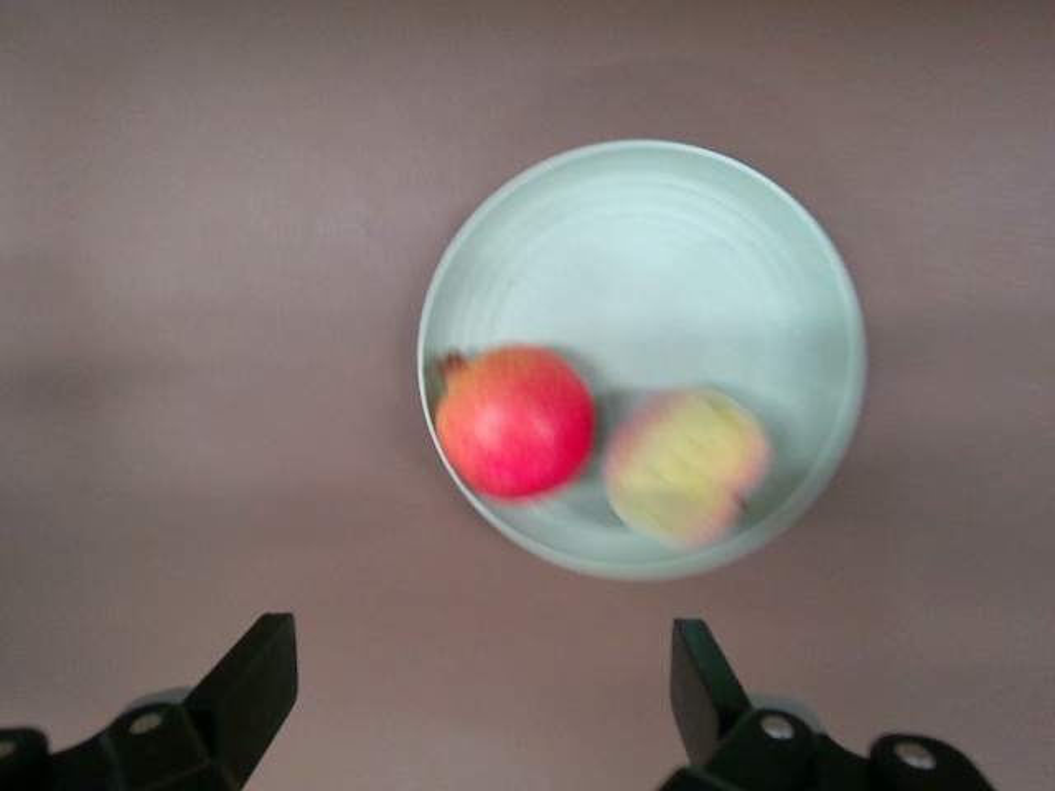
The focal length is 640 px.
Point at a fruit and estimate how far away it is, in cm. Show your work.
Position in the image: (515, 412)
Edges: (436, 422), (594, 422)
Size in the image = 594 - 436 = 158 px
True size ≈ 7.8 cm
Distance from the camera = focal length × true size / size in the image = 640 × 7.8 / 158 = 31.6 cm
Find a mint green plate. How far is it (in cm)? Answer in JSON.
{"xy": [656, 262], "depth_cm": 34.1}
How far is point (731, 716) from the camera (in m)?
0.112
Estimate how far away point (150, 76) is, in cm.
35.4
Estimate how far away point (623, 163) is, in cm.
32.0
